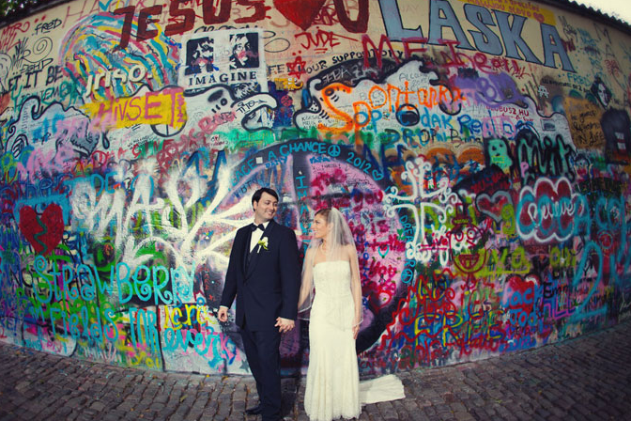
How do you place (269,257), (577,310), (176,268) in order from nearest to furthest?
(269,257), (176,268), (577,310)

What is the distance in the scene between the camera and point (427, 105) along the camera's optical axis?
186 inches

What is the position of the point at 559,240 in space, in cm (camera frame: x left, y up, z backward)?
(-348, -43, -523)

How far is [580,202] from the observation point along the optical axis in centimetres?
548

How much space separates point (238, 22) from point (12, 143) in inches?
157

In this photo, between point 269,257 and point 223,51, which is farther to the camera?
point 223,51

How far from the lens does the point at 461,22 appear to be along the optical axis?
5.24 meters

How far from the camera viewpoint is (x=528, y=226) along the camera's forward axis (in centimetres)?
499

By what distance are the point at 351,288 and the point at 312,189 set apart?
142cm

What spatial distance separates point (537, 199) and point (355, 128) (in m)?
2.84

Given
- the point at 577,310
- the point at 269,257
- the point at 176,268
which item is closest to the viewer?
the point at 269,257

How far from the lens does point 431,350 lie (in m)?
4.45

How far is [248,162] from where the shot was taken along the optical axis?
169 inches

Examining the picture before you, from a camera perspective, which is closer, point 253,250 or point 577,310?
point 253,250

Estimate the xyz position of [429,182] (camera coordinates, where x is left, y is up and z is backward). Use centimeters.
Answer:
(-145, 36, -455)

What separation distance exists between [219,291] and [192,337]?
0.68 metres

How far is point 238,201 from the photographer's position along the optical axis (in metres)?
4.24

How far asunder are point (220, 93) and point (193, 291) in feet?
8.52

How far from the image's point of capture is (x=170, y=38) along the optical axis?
4662 millimetres

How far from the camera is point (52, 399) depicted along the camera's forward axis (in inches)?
141

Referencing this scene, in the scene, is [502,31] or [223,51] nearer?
[223,51]

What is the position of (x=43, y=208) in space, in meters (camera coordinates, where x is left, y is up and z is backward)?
(3.94, 0.03, -4.66)

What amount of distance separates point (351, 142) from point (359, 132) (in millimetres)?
173
